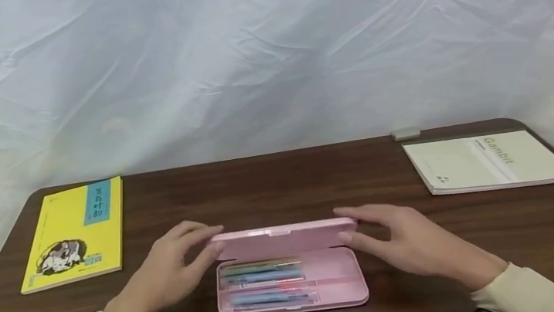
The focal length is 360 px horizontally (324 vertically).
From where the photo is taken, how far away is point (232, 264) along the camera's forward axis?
0.518 m

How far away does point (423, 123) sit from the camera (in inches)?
28.82

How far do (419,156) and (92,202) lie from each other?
619 millimetres

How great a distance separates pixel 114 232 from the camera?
59.2 centimetres

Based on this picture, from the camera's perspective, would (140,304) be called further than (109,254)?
No

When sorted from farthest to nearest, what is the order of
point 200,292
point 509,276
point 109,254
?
point 109,254 → point 200,292 → point 509,276

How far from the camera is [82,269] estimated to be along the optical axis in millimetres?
534

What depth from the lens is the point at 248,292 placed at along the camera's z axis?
0.490 m

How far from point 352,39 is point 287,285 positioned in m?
0.412

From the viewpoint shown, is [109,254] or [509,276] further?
[109,254]

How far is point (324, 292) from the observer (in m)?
0.485

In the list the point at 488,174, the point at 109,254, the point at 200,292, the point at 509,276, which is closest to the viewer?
the point at 509,276

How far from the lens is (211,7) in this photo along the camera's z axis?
512 mm

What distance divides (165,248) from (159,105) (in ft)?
1.067

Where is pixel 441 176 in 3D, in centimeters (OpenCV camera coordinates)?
(26.8, 3.8, 63.5)

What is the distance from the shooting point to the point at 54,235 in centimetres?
59.6

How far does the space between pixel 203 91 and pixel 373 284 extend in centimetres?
41.4

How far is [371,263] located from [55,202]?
0.600 metres

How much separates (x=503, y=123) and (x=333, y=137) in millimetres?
315

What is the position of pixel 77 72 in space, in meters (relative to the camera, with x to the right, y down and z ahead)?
(-0.306, -0.144, 0.520)

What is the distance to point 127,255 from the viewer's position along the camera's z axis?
22.48 inches

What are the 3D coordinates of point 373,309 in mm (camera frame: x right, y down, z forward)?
(124, 221, 476)

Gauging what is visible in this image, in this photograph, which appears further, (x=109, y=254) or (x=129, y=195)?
(x=129, y=195)
